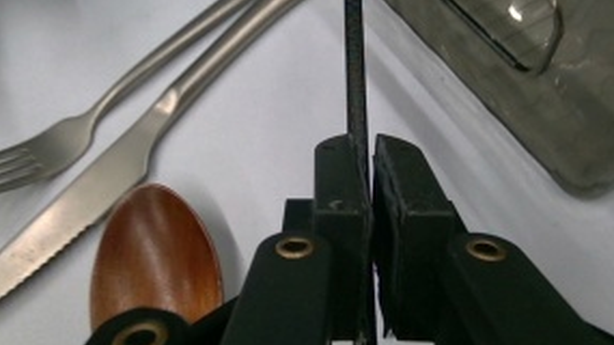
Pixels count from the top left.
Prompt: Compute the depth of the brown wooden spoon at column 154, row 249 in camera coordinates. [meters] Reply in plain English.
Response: Around 0.143 m.

